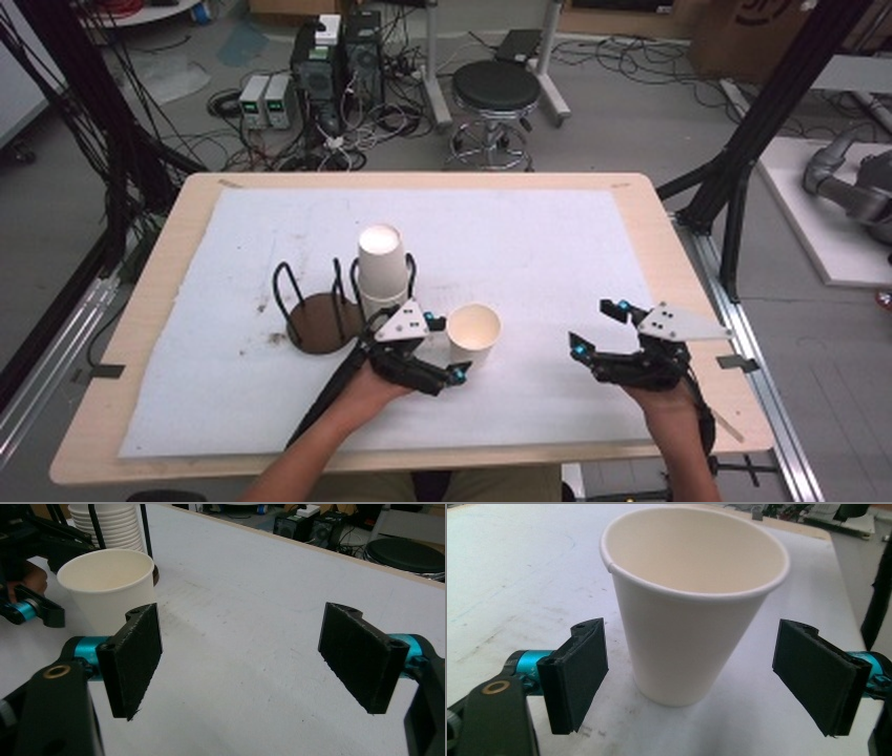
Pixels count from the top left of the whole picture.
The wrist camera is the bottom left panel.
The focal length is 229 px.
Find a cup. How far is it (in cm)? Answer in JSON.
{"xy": [107, 583], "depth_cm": 22.2}
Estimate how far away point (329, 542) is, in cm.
164.9
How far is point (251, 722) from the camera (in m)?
0.186
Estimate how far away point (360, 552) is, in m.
1.790
